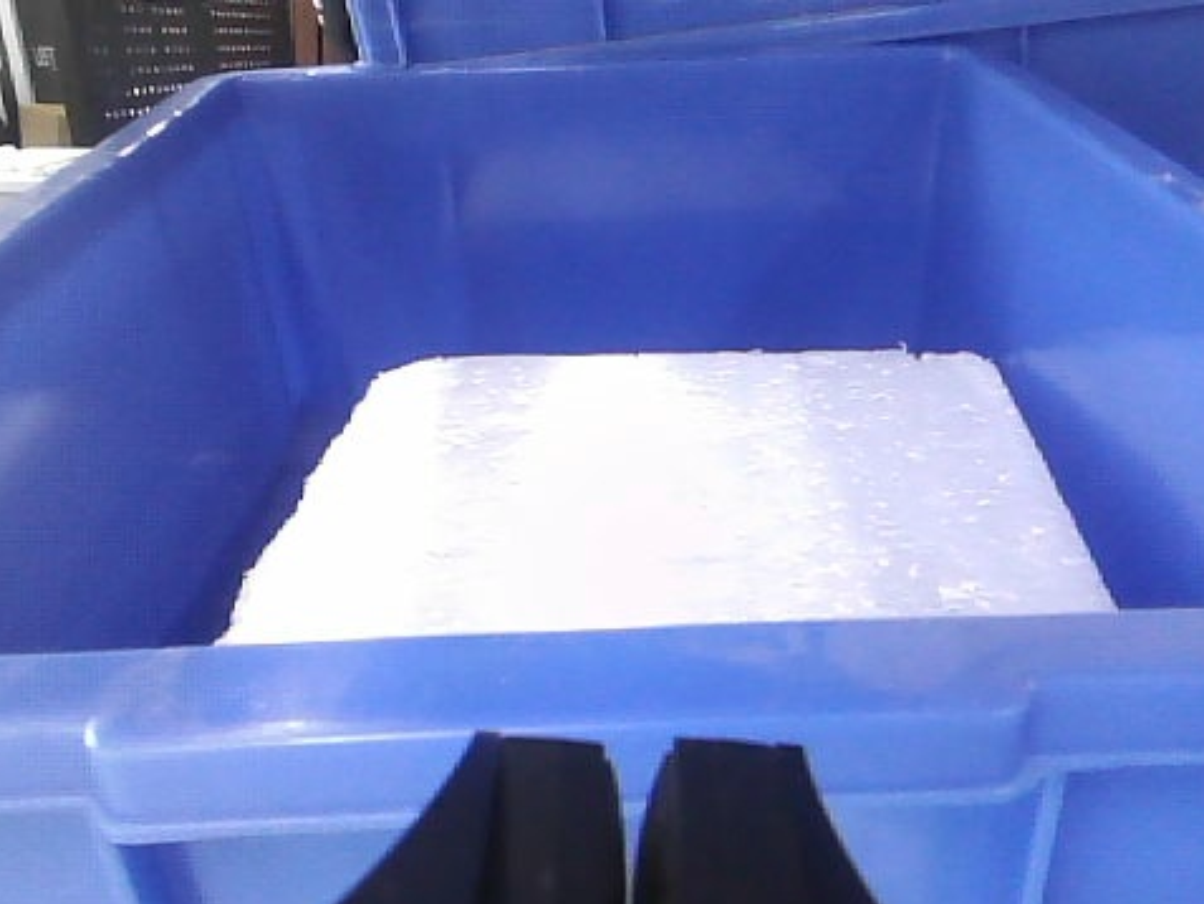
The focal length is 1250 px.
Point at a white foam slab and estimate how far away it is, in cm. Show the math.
Position in the image: (677, 493)
Endpoints: (298, 503), (1050, 475)
Apparent size = √((1050 - 298)² + (503 - 475)²) = 753 px
Actual size ≈ 24.0 cm
Depth = focal length × actual size / apparent size = 1250 × 24.0 / 753 = 39.8 cm
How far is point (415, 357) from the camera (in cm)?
62.9
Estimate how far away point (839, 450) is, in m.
0.42
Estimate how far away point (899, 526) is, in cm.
37.2
